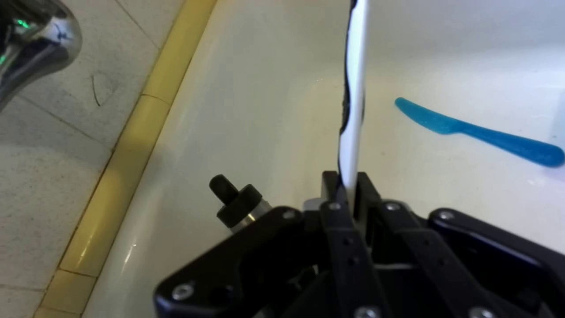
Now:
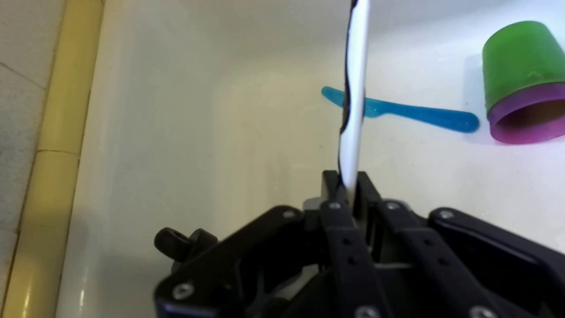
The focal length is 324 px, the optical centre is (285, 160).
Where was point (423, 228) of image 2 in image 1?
on the gripper
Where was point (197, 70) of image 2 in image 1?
[283, 63]
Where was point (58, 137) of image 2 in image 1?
[159, 87]
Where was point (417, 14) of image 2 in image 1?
[512, 37]
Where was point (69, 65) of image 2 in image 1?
[181, 35]
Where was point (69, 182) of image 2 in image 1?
[157, 124]
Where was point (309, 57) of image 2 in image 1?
[389, 68]
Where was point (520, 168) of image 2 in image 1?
out of view
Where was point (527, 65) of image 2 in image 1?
out of view
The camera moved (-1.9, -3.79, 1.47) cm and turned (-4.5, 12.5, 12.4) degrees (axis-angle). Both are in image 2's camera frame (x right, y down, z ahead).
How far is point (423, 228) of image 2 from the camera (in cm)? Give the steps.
Match in image 1: it moves with the camera, so can't triangulate
Estimated depth ≈ 10.5 cm
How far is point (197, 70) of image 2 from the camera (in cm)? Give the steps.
Match in image 1: (283, 63)
Lens distortion: small
Corrected for the turn = (283, 63) rotated by (4.5, -12.5, -12.4) degrees = (185, 42)
Disparity in y = 42 − 70 = -28 px
Pixels from centre = 42 − 160 = -118 px
Depth = (focal length × move down − pixels from centre × move ahead) ÷ disparity = (324 × (-3.79) − (-118) × 1.47) ÷ (-28) = (-1227.96 − (-173.46)) ÷ (-28) = -1054.5 ÷ (-28) = 37.7 cm
